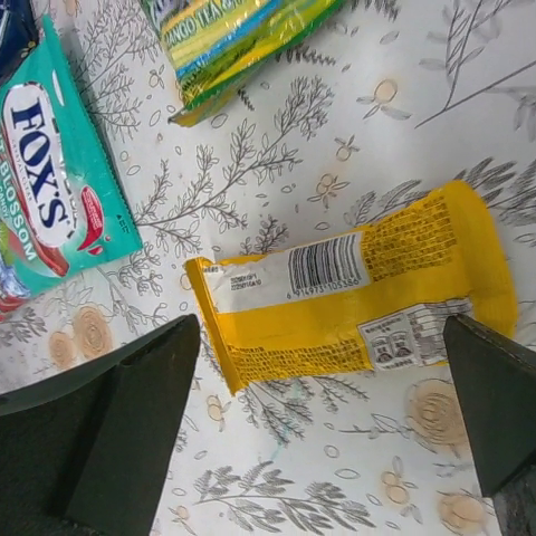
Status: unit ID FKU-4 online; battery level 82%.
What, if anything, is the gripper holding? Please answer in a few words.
Nothing; it appears to be open.
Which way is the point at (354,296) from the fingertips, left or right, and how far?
Right by 0.4 in.
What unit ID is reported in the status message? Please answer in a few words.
FKU-4
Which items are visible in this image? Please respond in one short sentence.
A yellow packet, a teal Fox's packet, a green and yellow packet, part of a dark blue item, and two dark gripper fingers are visible on a patterned surface.
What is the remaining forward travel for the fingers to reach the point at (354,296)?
0.5 in.
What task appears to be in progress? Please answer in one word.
Grasping
